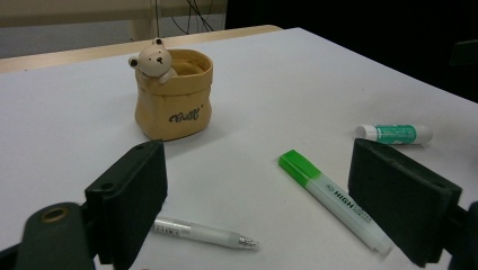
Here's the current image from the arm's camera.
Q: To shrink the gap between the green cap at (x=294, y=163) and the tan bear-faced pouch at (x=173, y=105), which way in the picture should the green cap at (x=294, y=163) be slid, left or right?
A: left
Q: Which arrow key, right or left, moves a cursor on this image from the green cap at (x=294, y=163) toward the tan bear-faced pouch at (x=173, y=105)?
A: left
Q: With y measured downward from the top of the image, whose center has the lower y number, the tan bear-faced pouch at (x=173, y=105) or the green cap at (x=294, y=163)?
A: the tan bear-faced pouch
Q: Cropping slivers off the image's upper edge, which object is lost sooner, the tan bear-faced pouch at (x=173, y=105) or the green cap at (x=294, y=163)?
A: the tan bear-faced pouch
